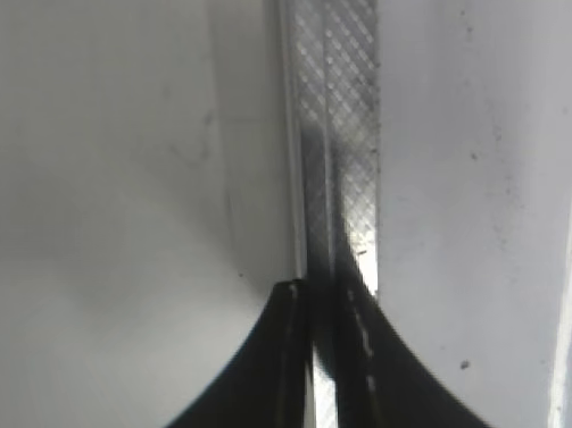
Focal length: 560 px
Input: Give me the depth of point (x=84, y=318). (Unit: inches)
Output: 4.7 inches
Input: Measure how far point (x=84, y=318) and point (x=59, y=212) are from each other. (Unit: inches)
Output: 1.0 inches
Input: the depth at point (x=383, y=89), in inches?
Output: 4.1 inches
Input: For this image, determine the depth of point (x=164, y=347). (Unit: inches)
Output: 4.9 inches
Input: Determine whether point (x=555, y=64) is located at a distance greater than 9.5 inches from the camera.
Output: nope
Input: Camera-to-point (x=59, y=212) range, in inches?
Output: 4.3 inches
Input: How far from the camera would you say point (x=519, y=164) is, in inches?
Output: 4.5 inches
